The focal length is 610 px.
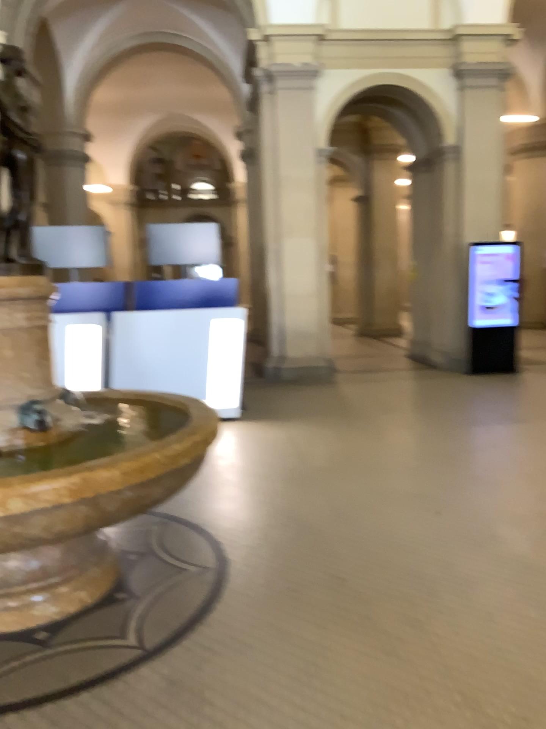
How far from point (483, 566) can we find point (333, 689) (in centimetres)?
119

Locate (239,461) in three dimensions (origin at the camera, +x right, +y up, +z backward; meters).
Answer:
(-0.28, -0.77, -4.80)

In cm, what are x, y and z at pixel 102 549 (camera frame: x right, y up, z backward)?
(-85, -92, -303)

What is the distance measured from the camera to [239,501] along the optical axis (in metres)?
3.99

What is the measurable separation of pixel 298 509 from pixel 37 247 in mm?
2140

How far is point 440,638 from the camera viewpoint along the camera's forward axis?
2447 millimetres

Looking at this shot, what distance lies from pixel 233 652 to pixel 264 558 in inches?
31.0

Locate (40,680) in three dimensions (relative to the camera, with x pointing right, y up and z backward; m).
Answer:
(-0.87, -1.18, -2.28)

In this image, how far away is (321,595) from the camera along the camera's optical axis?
2793 millimetres

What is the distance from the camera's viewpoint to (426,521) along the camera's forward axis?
357cm

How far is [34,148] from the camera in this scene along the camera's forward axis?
2.84 metres

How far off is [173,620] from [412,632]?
100 centimetres

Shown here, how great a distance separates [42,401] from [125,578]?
3.18 feet

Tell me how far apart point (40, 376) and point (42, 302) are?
1.11 feet

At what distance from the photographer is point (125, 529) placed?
351 centimetres

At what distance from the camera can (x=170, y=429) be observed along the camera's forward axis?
3.13 meters

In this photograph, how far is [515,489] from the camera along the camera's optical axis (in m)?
3.99

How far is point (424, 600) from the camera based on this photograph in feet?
8.91

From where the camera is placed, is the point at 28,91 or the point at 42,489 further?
the point at 28,91
